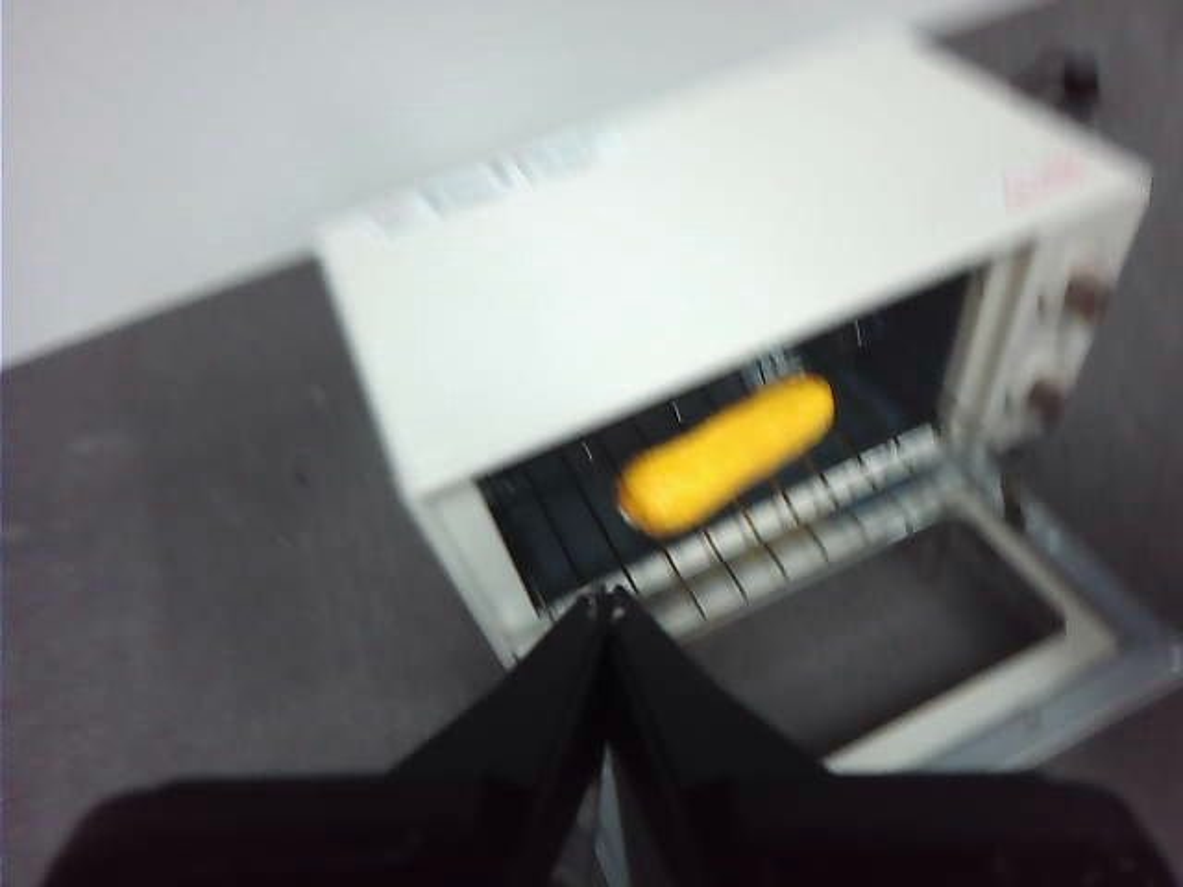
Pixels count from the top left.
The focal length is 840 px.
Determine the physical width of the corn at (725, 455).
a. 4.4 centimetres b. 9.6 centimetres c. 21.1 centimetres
a
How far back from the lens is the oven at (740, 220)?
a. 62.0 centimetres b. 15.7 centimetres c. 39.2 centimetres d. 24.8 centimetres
c
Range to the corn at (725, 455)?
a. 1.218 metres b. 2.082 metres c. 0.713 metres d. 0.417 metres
d
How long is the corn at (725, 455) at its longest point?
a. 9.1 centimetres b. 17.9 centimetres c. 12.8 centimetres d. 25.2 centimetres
c
